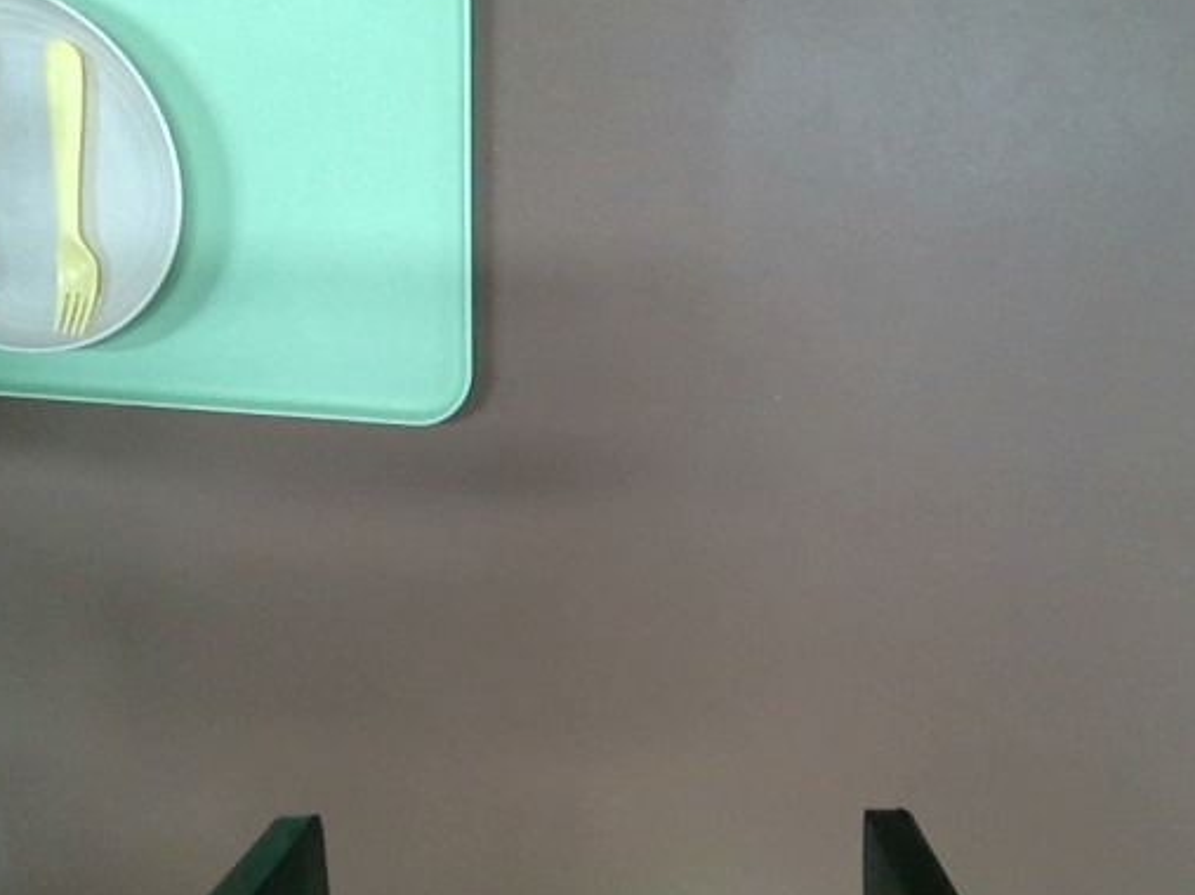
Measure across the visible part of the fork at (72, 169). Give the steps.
True size ≈ 16.3 cm
Endpoints: (67, 40), (79, 334)
Apparent size = sqrt((79 - 67)^2 + (334 - 40)^2) = 294 px
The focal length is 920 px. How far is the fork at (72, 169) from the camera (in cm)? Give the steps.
Distance from the camera = focal length * true size / apparent size = 920 * 16.3 / 294 = 51.0 cm
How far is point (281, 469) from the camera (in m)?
0.576
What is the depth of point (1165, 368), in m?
0.516
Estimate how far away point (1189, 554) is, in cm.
55.2
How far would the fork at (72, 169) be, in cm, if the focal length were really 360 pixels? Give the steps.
Distance from the camera = focal length * true size / apparent size = 360 * 16.3 / 294 = 20.0 cm
